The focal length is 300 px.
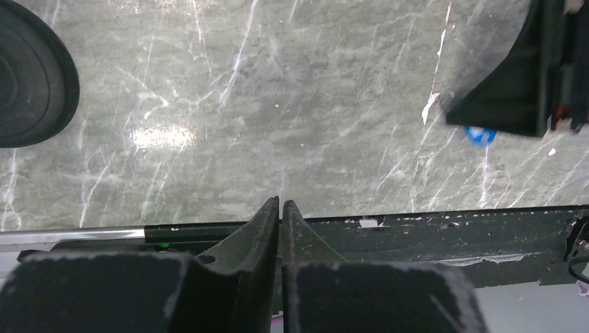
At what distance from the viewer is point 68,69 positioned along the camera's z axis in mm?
222

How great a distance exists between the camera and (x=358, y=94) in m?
0.277

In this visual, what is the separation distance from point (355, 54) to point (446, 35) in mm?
88

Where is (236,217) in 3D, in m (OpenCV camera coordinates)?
(-0.058, 0.050, 0.304)

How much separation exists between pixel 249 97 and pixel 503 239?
0.367 metres

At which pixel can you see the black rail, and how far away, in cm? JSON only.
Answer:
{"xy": [417, 225], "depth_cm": 34.8}

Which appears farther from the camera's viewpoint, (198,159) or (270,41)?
(198,159)

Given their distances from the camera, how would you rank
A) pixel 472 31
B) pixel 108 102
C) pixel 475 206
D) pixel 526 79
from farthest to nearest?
1. pixel 475 206
2. pixel 472 31
3. pixel 108 102
4. pixel 526 79

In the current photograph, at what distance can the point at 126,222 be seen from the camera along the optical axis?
0.286 m

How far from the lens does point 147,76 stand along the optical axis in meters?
0.241

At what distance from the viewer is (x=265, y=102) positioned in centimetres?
26.5

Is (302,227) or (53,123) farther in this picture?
(53,123)

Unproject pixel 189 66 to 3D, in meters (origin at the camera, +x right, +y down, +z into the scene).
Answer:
(-0.085, -0.083, 0.243)

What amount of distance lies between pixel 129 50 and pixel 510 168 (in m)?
0.404

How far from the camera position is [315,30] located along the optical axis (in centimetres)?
25.0

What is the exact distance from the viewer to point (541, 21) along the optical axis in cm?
19.6

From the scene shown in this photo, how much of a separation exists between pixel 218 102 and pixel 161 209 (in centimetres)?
11.9

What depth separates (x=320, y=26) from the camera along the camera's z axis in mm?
249
